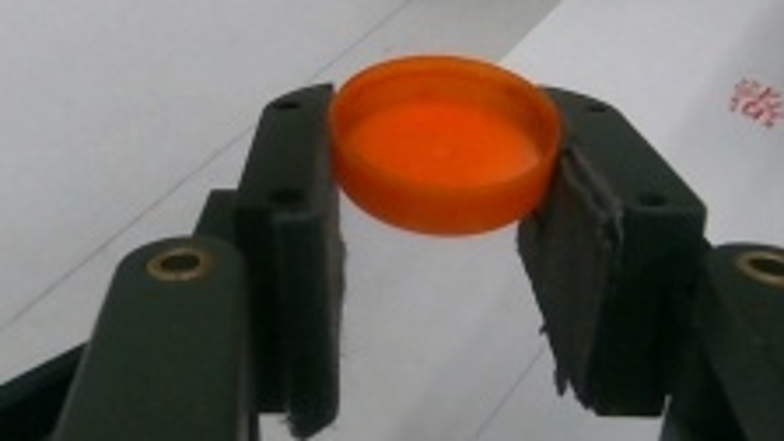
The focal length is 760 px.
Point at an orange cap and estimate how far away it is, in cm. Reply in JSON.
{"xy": [446, 127], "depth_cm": 8.6}
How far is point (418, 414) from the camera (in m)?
0.156
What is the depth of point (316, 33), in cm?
21.7
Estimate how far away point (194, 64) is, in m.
0.209
